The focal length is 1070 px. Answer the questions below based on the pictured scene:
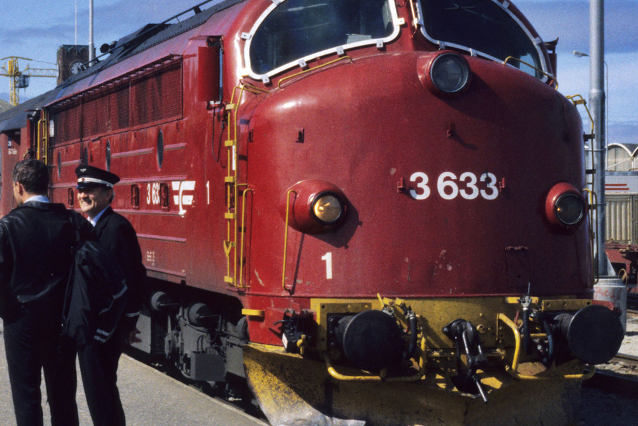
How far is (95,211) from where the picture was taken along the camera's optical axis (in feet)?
20.3

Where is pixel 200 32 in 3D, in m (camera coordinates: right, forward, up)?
(-0.98, 8.77, 1.50)

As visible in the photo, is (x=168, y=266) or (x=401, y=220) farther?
(x=168, y=266)

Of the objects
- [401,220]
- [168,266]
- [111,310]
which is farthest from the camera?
[168,266]

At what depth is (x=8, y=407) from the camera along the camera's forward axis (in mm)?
8307

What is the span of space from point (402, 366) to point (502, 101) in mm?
1902

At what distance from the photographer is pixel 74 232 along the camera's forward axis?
5799mm

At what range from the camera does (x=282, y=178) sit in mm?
7113

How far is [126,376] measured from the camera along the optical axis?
9.96m

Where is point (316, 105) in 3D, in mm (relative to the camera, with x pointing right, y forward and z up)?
(-16, 7053, 710)

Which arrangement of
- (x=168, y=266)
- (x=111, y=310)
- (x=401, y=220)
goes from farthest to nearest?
(x=168, y=266) > (x=401, y=220) > (x=111, y=310)

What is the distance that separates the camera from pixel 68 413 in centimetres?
590

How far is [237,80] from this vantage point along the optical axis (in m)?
7.61

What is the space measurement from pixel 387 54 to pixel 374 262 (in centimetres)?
148

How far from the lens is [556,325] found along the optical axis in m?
7.08

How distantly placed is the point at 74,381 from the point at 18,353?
45 cm

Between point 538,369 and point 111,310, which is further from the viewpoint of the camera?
point 538,369

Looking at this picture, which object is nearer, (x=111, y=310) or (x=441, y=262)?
(x=111, y=310)

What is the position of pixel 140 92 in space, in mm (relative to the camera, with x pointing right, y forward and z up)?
(-1668, 9863, 1128)

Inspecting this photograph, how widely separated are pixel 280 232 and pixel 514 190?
1.59m

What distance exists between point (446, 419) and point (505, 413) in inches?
17.8

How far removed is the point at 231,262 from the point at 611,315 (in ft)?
8.45

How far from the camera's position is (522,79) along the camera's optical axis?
7.43m
